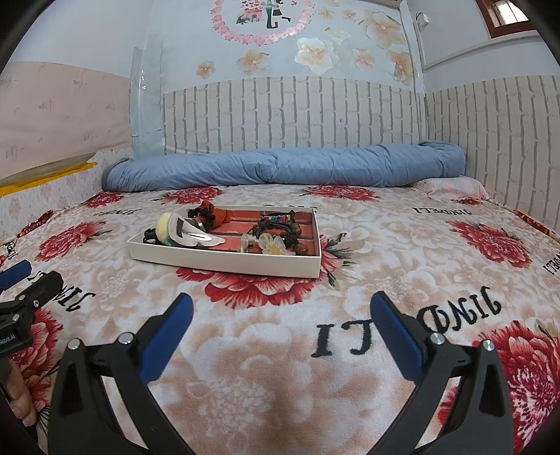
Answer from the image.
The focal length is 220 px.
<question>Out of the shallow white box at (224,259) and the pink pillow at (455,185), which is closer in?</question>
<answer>The shallow white box</answer>
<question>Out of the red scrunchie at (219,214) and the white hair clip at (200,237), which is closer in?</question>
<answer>The white hair clip</answer>
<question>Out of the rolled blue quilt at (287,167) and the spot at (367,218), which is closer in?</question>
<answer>The spot at (367,218)</answer>
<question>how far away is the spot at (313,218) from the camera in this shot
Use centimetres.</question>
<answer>47.0 centimetres</answer>
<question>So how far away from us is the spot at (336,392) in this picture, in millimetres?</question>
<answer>131 millimetres</answer>
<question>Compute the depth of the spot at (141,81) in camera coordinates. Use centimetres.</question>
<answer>102.1 centimetres</answer>
